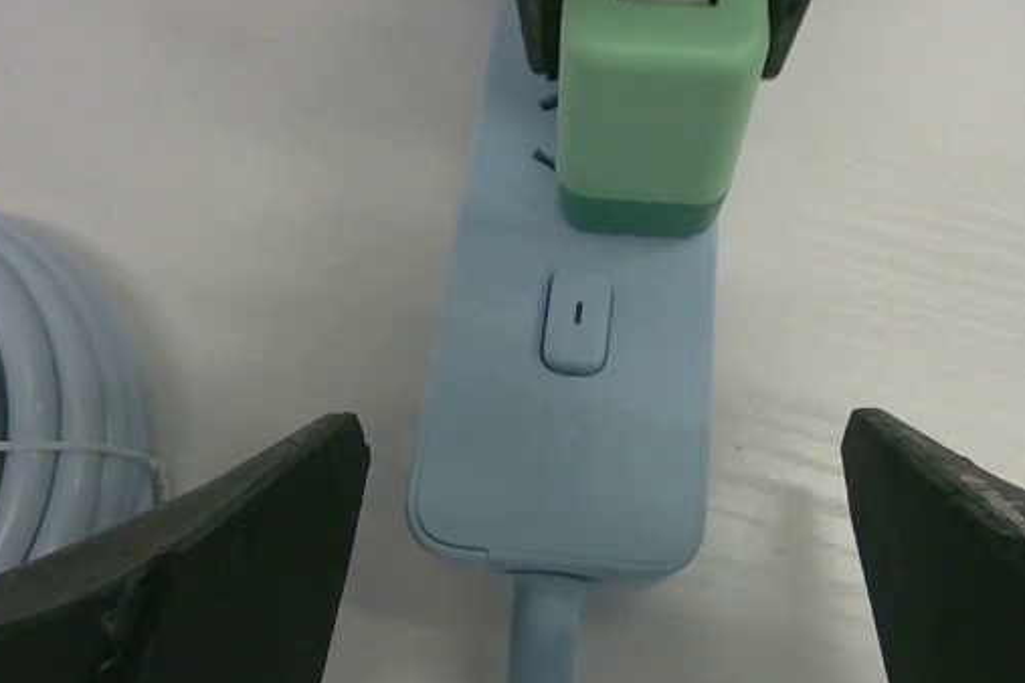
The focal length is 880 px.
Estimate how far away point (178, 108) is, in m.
0.211
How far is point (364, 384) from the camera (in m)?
0.184
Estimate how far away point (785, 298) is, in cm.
19.0
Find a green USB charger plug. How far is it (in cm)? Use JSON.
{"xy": [664, 5], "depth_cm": 10.7}
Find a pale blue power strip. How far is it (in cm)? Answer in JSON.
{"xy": [563, 443], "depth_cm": 13.2}
